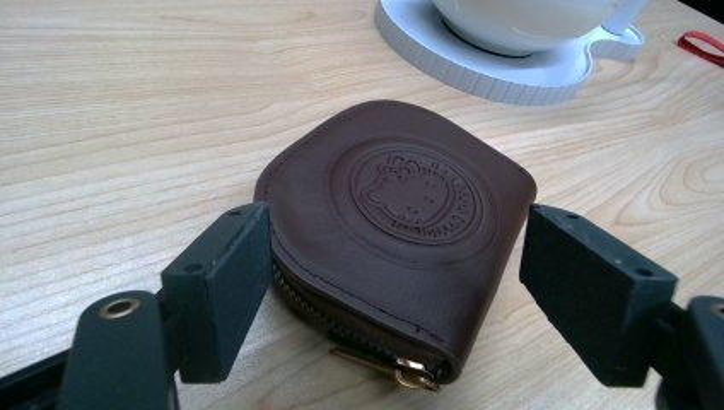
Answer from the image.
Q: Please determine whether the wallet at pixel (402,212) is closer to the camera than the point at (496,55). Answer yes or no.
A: Yes.
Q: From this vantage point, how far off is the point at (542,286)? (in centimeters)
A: 9.3
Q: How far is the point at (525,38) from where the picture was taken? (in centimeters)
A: 23.2
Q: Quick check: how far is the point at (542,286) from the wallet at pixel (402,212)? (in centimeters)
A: 4.9
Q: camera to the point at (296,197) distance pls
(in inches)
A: 4.7
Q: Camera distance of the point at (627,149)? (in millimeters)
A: 238
